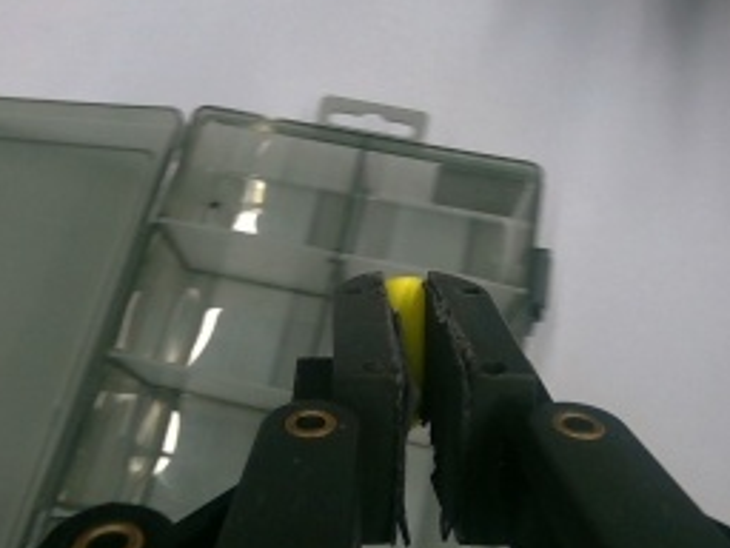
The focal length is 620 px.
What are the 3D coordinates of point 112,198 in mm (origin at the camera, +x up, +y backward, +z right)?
(32, -260, -107)

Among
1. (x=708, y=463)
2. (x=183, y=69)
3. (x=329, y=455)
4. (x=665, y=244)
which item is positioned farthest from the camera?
(x=183, y=69)

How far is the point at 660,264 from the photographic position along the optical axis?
257 millimetres

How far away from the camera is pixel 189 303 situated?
245 millimetres

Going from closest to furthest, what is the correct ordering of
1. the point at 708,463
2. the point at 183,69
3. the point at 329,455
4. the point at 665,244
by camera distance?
1. the point at 329,455
2. the point at 708,463
3. the point at 665,244
4. the point at 183,69

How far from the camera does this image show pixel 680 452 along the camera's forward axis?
22.8 centimetres

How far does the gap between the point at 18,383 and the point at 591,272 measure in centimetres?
23.0

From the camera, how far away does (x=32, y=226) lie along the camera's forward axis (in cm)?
25.6

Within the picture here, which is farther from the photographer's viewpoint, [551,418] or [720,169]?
[720,169]

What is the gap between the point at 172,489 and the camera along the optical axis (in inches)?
8.58

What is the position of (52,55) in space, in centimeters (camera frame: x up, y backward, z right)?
(10.5, -29.6, -15.1)

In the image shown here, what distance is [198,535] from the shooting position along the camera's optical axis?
2.36 inches

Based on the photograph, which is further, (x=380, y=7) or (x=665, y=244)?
(x=380, y=7)

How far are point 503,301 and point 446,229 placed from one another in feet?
0.198

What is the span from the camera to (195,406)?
9.00 inches

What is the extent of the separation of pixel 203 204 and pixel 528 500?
213 millimetres

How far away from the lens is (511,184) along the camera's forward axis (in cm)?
23.3

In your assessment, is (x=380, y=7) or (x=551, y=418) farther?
(x=380, y=7)

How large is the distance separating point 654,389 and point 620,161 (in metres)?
0.101

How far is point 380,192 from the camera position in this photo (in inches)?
10.13

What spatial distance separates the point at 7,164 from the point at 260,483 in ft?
0.853

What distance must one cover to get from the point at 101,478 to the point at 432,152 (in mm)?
169

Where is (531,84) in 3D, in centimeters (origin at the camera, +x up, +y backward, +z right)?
(8.8, -29.0, 7.7)
